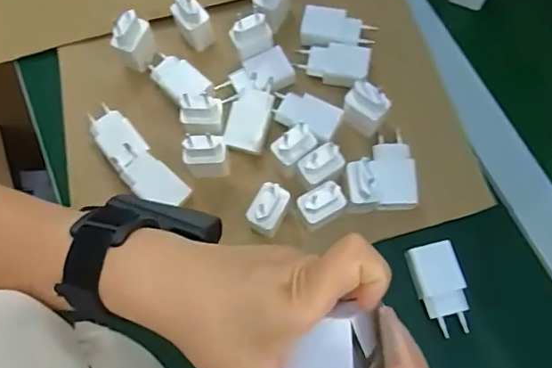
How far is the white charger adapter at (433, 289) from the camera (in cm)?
44.8
